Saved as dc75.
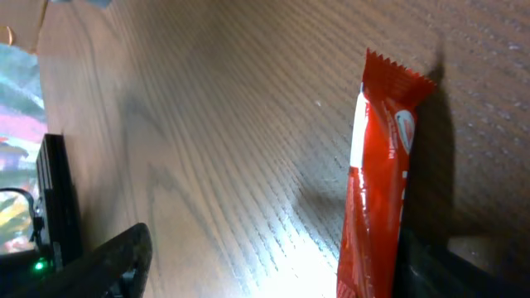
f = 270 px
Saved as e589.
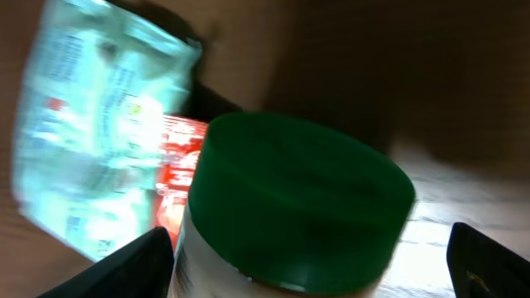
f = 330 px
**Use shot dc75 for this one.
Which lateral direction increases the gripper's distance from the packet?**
left

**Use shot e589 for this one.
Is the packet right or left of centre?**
left

